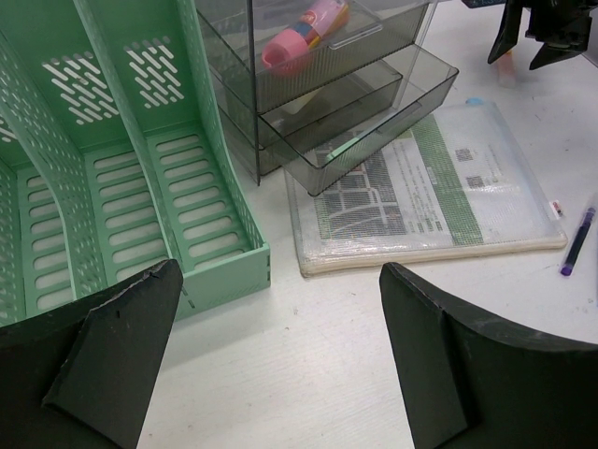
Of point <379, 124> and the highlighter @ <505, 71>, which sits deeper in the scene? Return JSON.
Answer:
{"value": "highlighter @ <505, 71>"}
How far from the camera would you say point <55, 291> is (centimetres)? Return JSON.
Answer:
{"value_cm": 38.1}
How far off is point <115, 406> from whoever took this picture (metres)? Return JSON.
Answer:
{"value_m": 0.098}
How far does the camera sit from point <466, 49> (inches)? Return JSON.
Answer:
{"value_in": 25.1}
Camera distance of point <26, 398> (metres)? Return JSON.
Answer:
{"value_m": 0.066}
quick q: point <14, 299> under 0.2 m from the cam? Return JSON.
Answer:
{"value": false}
